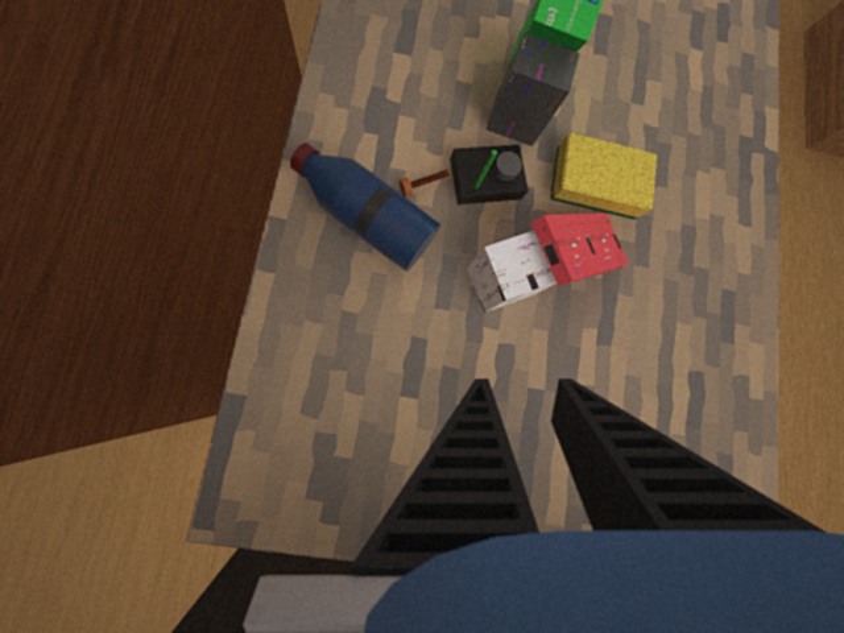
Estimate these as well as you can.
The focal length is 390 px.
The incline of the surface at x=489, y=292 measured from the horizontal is 90°.
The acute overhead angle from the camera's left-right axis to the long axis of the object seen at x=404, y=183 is 23°.
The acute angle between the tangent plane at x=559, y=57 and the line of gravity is 90°.
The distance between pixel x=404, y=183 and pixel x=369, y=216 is 3 in.
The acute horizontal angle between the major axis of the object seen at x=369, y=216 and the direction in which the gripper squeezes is 36°.
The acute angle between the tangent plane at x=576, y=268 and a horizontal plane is 33°.
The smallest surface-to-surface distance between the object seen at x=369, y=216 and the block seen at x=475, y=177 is 2 in.
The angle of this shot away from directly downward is 11°.
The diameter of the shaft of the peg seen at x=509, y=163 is 1 in.
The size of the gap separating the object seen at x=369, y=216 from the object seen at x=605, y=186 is 6 in.
